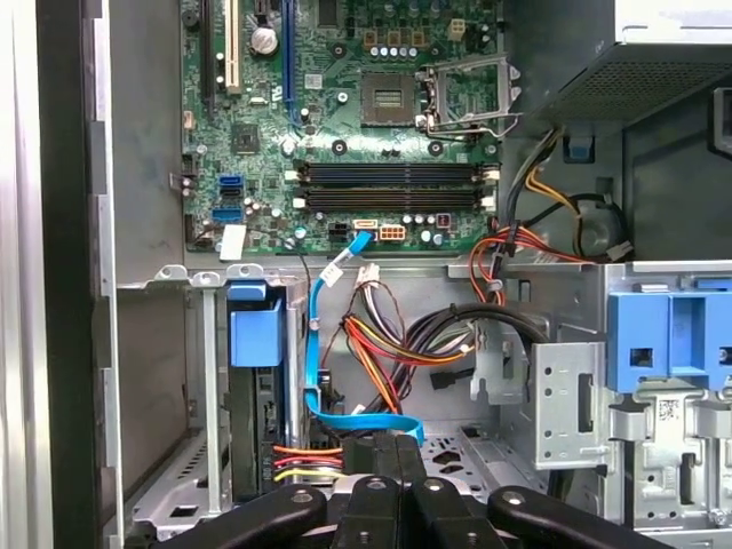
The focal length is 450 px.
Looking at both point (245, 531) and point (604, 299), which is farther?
point (604, 299)

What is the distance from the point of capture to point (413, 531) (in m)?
0.11

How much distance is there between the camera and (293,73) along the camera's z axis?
33.8cm

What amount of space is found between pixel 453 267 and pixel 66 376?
0.27 m

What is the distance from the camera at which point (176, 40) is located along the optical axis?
34.0 cm

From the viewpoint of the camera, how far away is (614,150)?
1.210 ft

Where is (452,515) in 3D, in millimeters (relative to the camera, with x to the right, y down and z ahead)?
(19, 50, 97)

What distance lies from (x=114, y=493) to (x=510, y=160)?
34.2 cm

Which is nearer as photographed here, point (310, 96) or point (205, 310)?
point (205, 310)

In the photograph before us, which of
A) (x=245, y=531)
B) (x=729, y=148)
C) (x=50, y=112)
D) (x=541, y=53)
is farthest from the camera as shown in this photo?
(x=541, y=53)

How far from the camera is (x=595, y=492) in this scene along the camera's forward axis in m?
0.22

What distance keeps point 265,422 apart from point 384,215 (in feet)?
0.62

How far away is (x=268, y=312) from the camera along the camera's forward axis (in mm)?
212

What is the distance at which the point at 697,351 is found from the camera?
211 millimetres

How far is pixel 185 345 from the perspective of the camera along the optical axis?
0.36 metres

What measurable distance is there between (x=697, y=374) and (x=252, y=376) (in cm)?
20.8

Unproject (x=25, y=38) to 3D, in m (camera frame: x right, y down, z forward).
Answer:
(-0.142, -0.103, 0.189)
